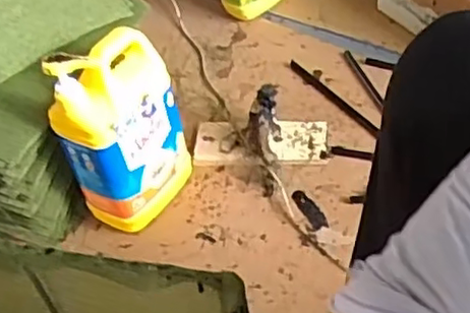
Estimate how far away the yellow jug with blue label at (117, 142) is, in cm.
86.0
